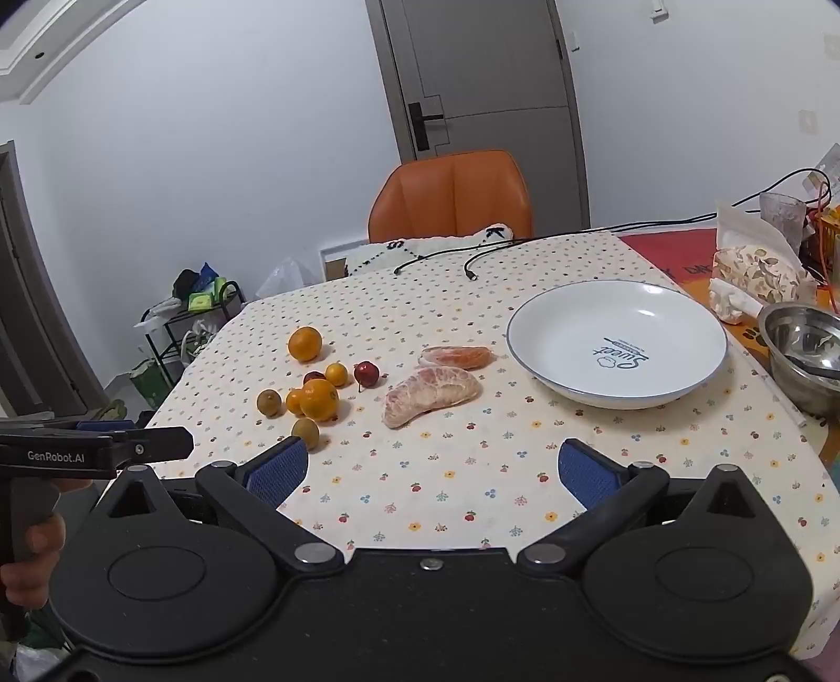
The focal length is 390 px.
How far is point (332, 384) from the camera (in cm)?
36.3
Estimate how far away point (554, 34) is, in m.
1.382
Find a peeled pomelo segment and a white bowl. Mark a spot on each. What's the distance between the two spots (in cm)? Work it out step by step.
Peeled pomelo segment: at (444, 356), depth ≈ 38.3 cm
White bowl: at (613, 344), depth ≈ 36.4 cm
Gap in the image plane ≈ 17.0 cm
Depth gap = 38.3 − 36.4 = 1.9 cm
Total distance = √(gap in the image plane² + depth gap²) = √(17.0² + 1.9²) = 17.1 cm
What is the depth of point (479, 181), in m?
1.010
